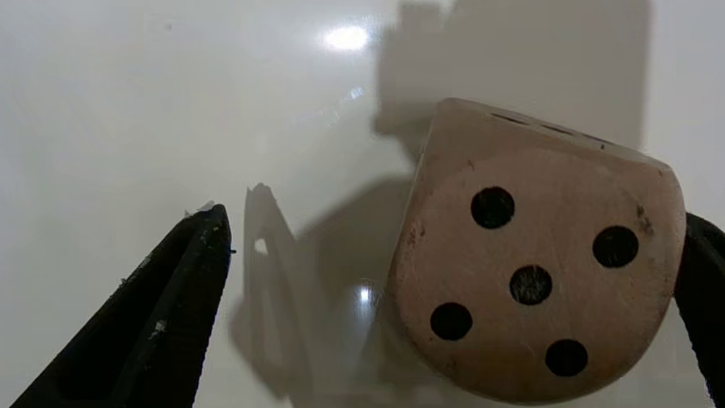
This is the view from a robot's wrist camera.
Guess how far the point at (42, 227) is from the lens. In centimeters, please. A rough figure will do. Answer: Depth: 17 cm.
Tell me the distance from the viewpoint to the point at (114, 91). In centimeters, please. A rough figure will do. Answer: The camera is 16 cm from the point at (114, 91).
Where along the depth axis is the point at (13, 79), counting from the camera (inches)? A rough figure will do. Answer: That's 6 in.
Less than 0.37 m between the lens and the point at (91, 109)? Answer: Yes.
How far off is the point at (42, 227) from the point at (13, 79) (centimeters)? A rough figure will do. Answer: Approximately 4 cm.
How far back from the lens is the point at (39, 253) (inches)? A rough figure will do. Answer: About 7 in.
